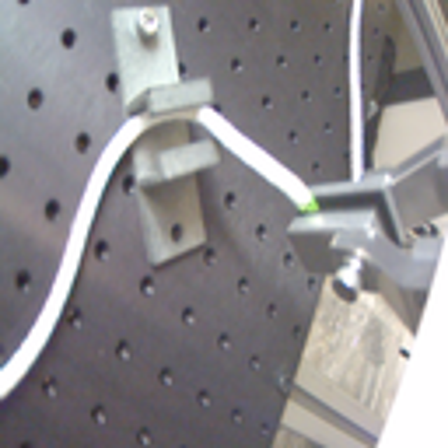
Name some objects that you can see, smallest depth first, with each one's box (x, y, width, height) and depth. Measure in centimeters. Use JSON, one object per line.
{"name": "metal screw", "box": [136, 7, 22, 35], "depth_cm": 15.6}
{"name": "metal screw", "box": [276, 374, 18, 22], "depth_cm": 21.3}

